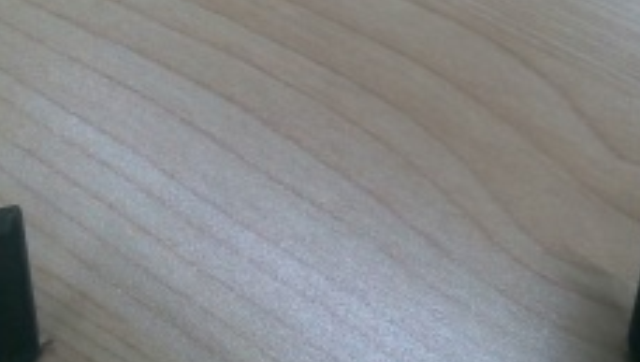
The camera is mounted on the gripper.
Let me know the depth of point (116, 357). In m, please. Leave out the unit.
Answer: 0.09
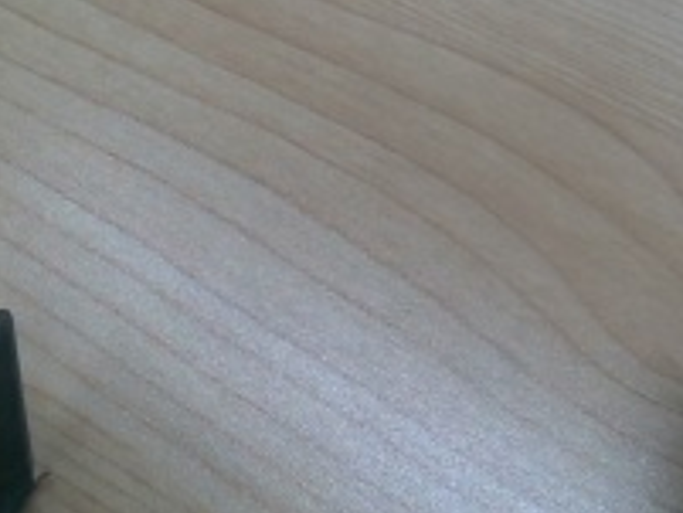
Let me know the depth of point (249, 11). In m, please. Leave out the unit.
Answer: 0.14
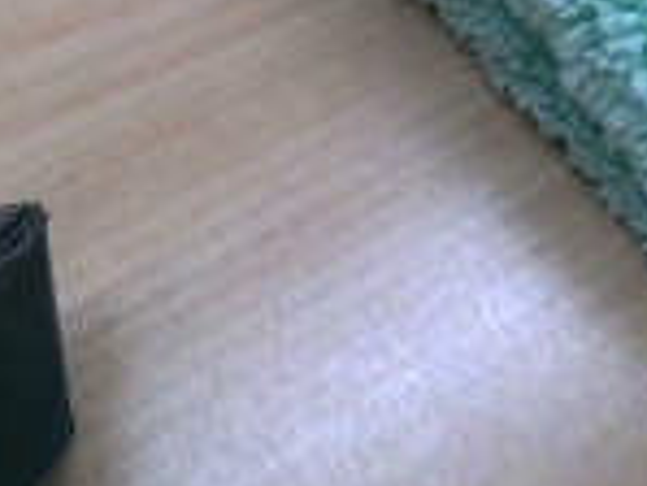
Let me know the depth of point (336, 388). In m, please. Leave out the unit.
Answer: 0.10
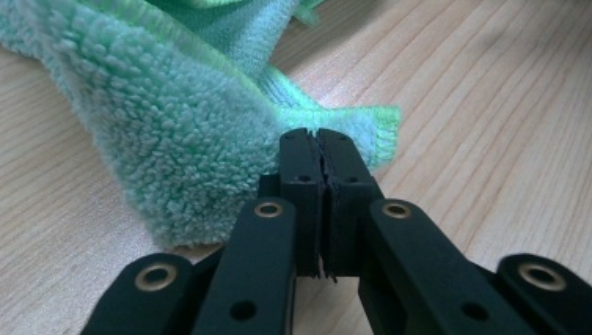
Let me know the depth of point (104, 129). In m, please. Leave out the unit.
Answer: 0.08
